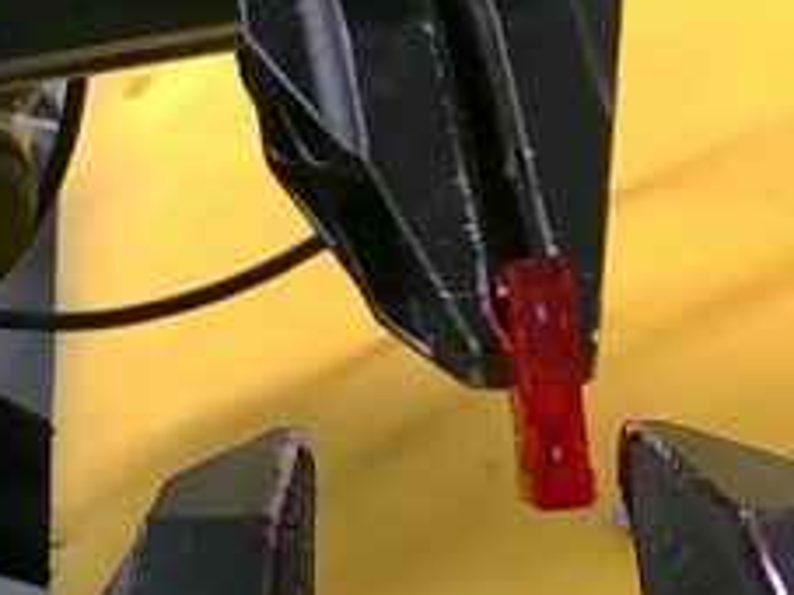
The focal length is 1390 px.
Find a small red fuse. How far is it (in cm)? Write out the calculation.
Pixel: (536, 285)
Opposite edges: (535, 260), (559, 508)
Apparent size = sqrt((559 - 535)^2 + (508 - 260)^2) = 249 px
True size ≈ 1.8 cm
Distance = focal length * true size / apparent size = 1390 * 1.8 / 249 = 10.0 cm
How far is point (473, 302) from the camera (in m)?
0.107
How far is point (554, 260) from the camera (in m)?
0.104
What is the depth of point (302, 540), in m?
0.082
